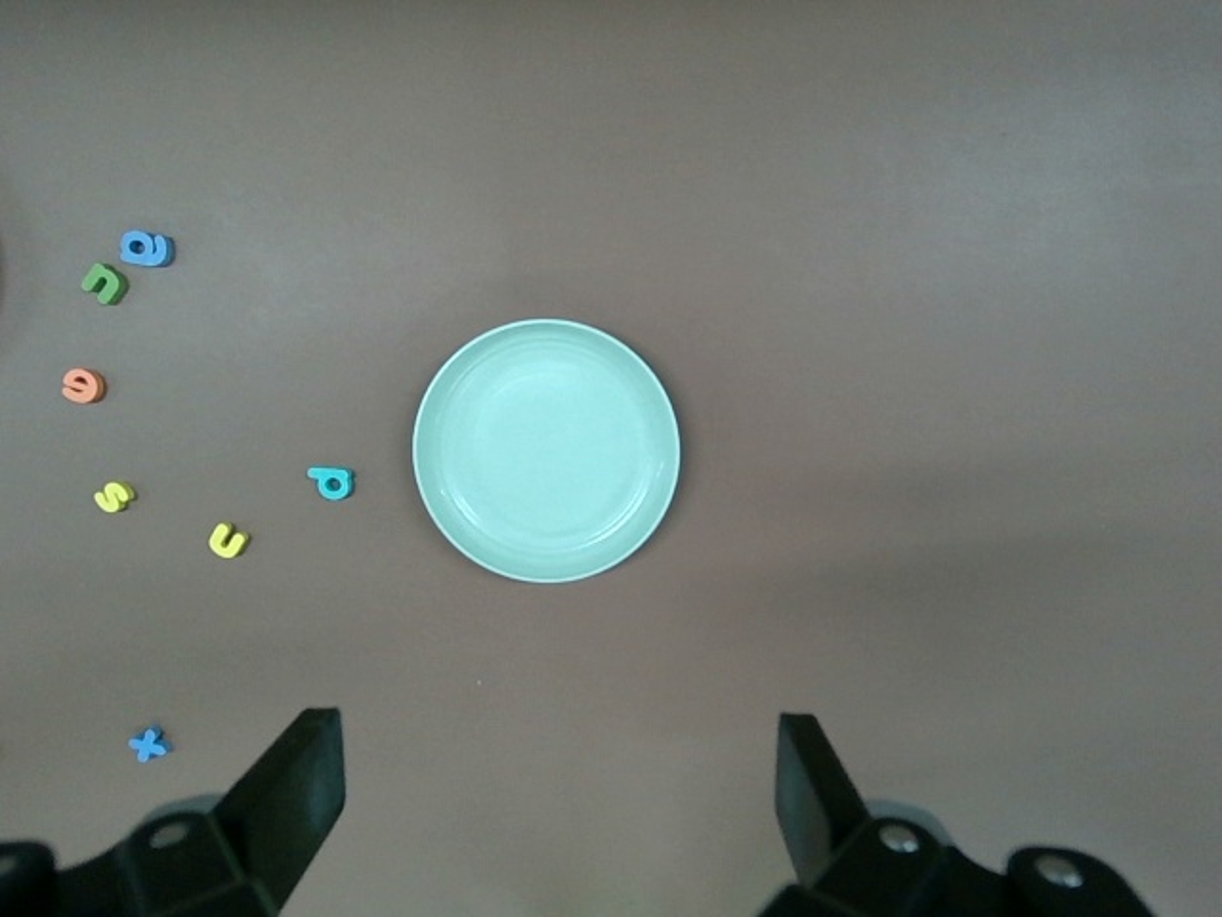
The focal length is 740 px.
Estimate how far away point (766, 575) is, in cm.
59.8
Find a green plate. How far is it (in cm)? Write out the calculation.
Position in the image: (545, 444)
Endpoints: (413, 450), (678, 450)
Size in pixels = 678 - 413 = 265 px
Physical size: about 19.9 cm
Depth = focal length * physical size / size in pixels = 740 * 19.9 / 265 = 55.6 cm
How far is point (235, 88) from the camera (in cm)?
53.3
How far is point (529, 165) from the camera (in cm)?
54.4
